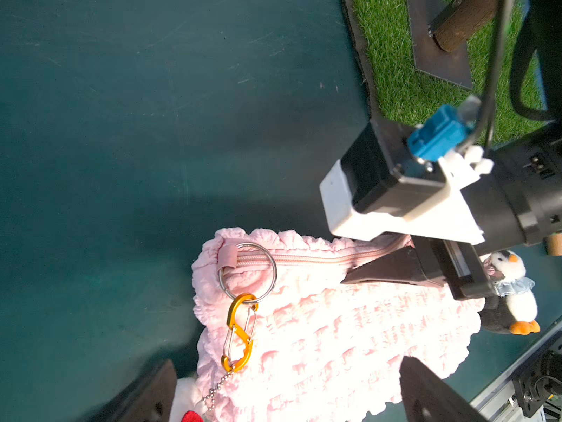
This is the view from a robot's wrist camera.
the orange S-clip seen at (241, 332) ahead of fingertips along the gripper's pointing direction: 5 cm.
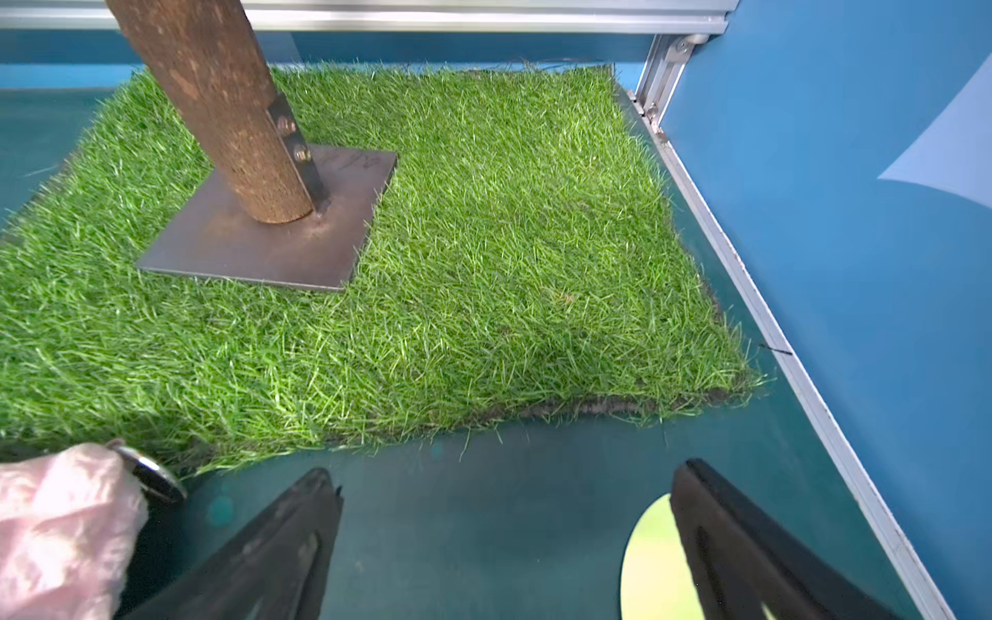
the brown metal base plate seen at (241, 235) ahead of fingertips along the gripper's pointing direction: 18 cm.
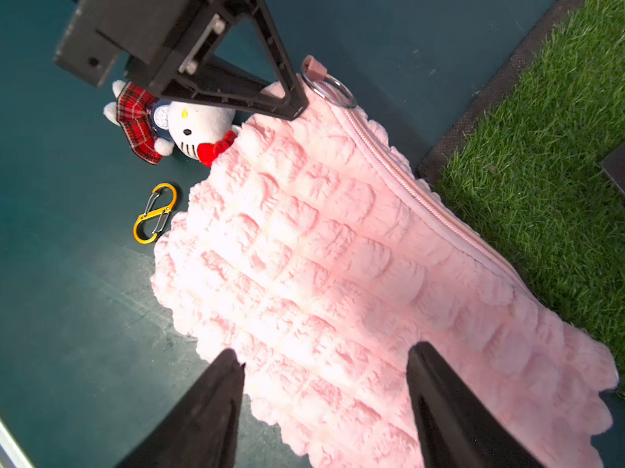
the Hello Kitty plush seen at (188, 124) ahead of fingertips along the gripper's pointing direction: 15 cm.
